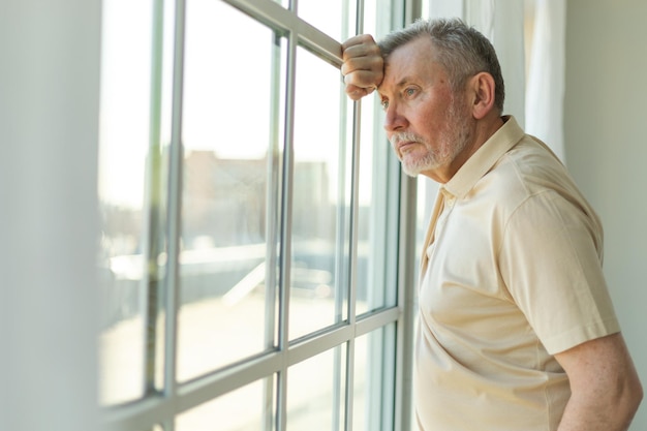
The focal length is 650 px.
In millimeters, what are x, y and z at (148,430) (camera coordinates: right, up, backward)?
(-236, -290, -874)

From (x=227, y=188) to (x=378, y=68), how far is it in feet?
1.69

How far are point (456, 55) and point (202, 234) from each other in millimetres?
694

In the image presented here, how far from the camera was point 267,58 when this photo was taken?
4.07 ft

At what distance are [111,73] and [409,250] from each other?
1419mm

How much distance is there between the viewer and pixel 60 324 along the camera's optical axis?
1.60 feet

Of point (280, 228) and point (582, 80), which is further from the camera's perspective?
point (582, 80)

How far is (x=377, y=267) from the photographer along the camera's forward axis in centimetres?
199

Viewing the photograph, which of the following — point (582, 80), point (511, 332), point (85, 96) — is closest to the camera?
point (85, 96)

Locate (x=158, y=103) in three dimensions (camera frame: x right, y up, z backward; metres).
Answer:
(-0.23, 0.16, -0.91)

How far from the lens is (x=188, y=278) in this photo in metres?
1.01

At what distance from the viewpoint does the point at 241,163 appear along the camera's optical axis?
3.82ft

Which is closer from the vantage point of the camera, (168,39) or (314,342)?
(168,39)

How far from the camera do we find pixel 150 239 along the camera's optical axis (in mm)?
905

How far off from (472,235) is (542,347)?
0.24m

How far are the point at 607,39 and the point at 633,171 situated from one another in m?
0.57

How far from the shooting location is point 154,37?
0.90 m

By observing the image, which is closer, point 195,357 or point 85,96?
point 85,96

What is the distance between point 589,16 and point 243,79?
2.18 metres

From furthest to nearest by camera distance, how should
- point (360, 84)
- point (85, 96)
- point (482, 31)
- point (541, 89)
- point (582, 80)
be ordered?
point (582, 80) > point (541, 89) > point (482, 31) > point (360, 84) > point (85, 96)

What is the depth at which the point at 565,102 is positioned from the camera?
2846 mm

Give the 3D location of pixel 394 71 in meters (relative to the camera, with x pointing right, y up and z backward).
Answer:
(0.16, 0.32, -1.42)

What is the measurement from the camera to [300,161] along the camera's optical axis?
1.41 m
